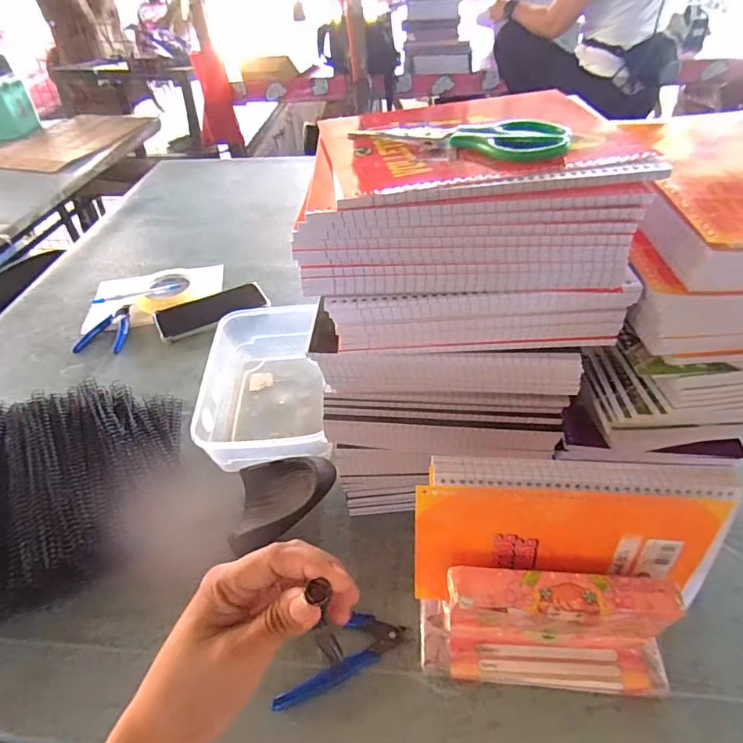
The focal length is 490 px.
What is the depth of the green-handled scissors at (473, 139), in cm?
33.7
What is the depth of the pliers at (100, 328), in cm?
77.2
